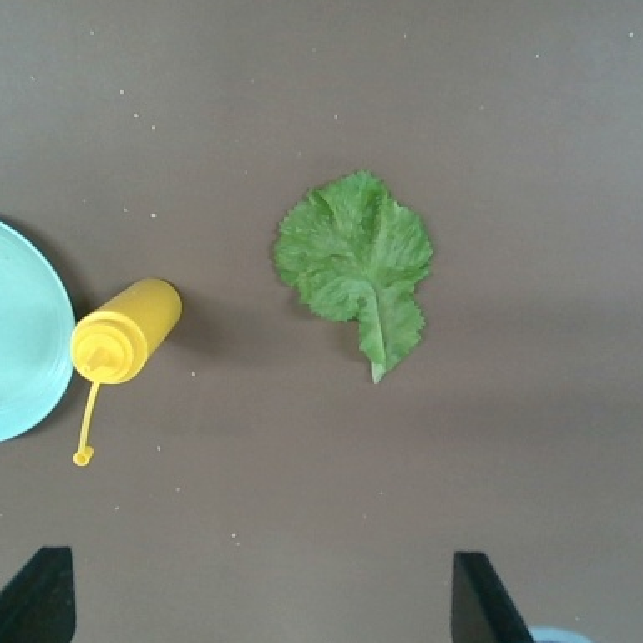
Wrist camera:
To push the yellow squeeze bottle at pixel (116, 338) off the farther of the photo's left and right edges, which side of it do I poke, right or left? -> Left.
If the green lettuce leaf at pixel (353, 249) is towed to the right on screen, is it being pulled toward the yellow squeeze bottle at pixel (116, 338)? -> No.
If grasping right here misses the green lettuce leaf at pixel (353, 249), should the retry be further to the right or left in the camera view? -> Right.
